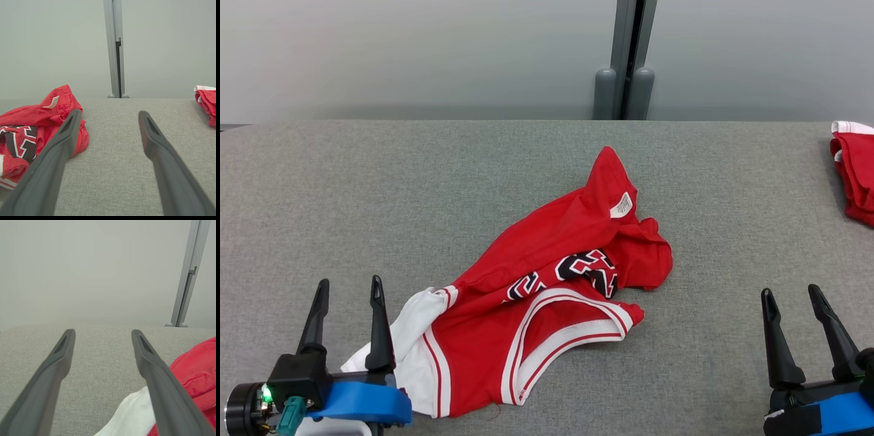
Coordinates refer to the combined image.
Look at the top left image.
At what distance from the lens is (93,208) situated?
171mm

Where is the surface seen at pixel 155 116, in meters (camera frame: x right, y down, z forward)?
(0.103, 0.018, 0.316)

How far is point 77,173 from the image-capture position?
212 millimetres

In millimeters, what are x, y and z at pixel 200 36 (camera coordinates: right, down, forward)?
(347, -269, 529)

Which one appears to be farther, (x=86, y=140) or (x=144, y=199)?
(x=86, y=140)

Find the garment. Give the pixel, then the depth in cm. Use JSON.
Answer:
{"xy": [4, 140], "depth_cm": 21.3}

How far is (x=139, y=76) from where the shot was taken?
0.655 m

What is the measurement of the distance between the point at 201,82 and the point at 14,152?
69.1 centimetres

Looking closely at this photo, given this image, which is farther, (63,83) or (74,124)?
(63,83)

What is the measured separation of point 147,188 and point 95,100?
28.8 cm

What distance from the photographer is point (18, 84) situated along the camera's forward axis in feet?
2.681

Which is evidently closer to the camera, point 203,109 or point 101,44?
point 203,109

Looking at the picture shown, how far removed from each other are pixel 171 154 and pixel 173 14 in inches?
23.89

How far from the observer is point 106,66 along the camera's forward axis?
26.00 inches

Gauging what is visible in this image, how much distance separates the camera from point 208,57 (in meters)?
0.560

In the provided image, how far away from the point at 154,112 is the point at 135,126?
0.242 feet

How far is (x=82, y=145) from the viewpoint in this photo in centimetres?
23.9

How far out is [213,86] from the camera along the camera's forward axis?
608 mm
